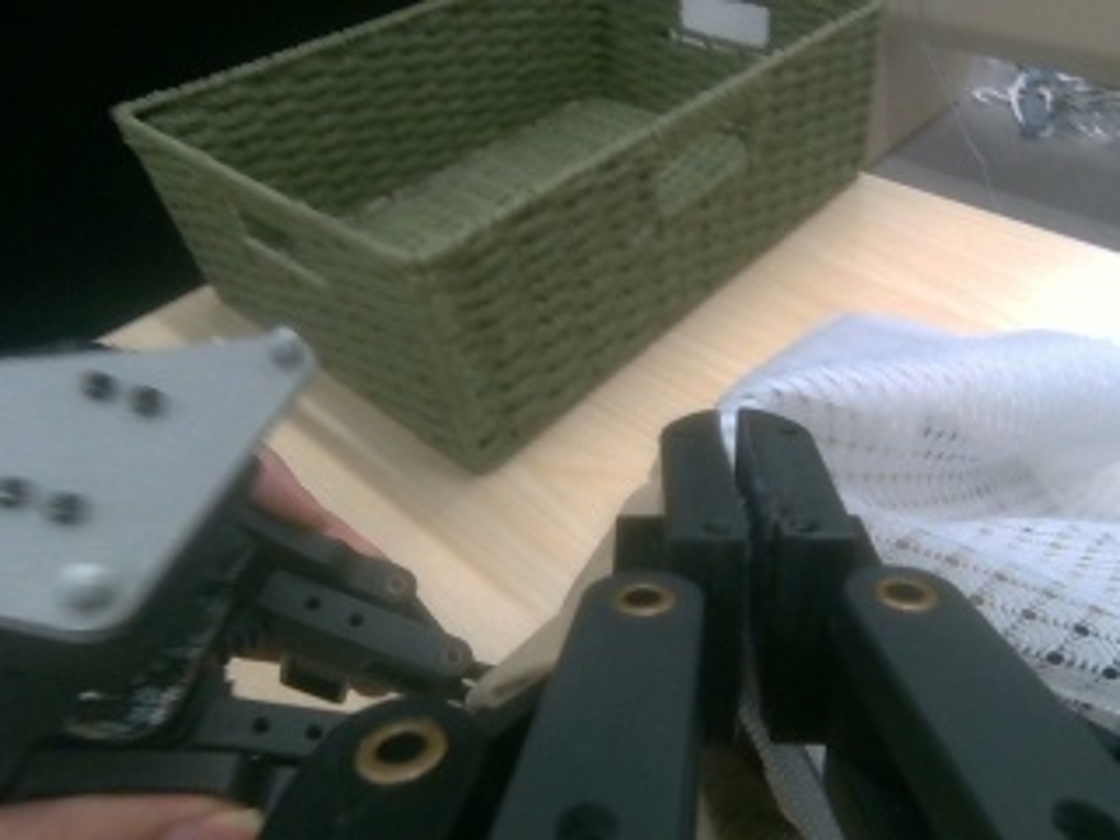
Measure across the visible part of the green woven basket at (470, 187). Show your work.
Physical span ≈ 41.0 cm
Edge pixels: (243, 307), (866, 97)
Apparent span = sqrt((866 - 243)^2 + (307 - 97)^2) = 657 px
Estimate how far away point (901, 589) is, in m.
0.07
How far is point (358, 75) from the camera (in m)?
0.49
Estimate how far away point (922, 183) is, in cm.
173.0
